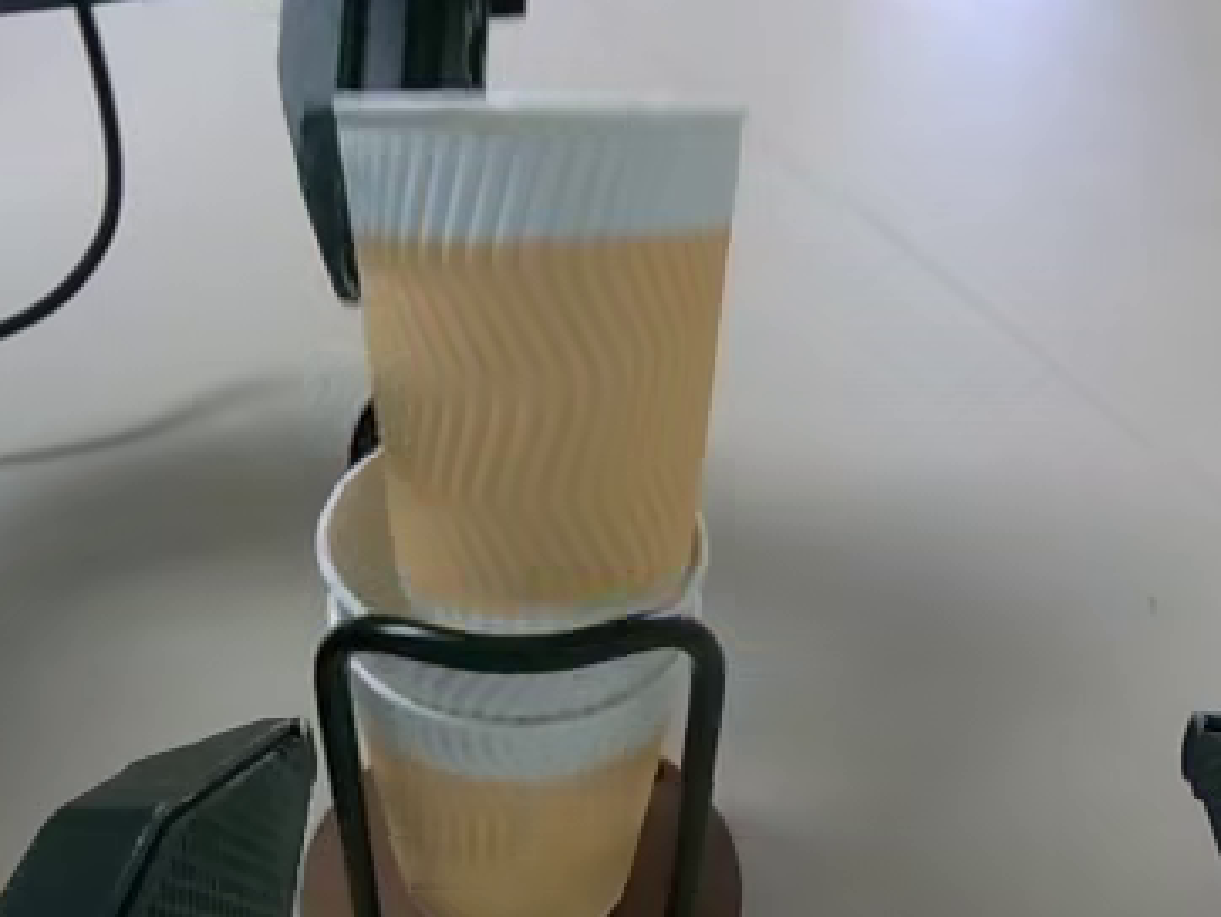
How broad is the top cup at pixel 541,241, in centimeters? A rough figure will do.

5

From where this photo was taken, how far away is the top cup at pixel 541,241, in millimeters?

180

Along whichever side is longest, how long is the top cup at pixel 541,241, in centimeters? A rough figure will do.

8

